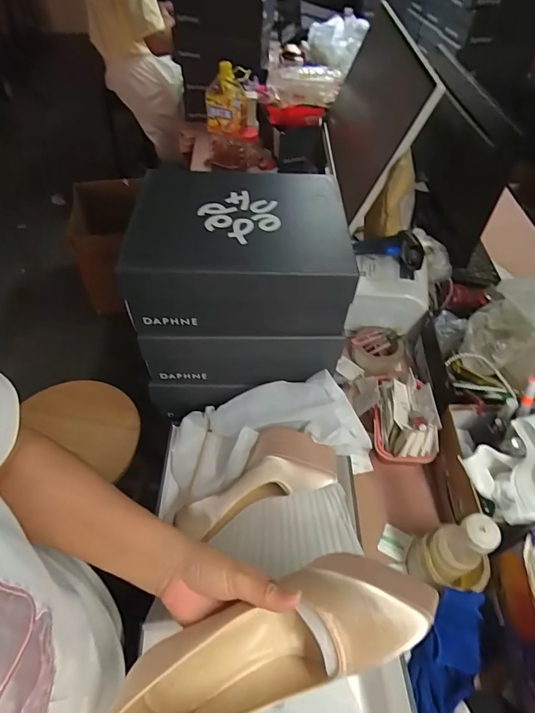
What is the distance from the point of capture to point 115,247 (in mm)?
1493

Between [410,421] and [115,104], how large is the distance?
2.017 metres

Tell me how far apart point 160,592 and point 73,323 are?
209.5 cm

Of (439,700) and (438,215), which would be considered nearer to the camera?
(439,700)

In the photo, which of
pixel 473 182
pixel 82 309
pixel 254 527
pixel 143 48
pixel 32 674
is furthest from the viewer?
pixel 82 309

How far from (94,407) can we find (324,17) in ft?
4.772

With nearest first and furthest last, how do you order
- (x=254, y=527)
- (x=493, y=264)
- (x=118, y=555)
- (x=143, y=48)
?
(x=118, y=555), (x=254, y=527), (x=493, y=264), (x=143, y=48)

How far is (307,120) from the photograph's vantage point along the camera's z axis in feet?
3.787

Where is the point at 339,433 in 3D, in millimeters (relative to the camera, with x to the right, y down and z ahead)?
(110, 117, 631)

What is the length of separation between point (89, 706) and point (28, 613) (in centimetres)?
14.1

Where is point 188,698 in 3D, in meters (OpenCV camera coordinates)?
(-0.065, 0.283, 0.348)

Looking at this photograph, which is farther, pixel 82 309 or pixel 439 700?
pixel 82 309

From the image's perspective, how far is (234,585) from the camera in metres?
0.357

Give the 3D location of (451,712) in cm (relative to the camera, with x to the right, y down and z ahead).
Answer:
(21.8, 42.2, 49.1)

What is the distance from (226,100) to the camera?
3.282ft

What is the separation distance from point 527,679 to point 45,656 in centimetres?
53.6

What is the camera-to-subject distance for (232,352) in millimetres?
614

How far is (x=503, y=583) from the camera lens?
1.838 feet

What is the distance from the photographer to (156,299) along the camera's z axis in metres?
0.537

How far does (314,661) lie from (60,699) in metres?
0.200

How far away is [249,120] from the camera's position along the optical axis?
1.154m

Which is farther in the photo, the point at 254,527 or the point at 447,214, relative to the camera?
the point at 447,214

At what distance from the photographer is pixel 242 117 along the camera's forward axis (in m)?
1.096
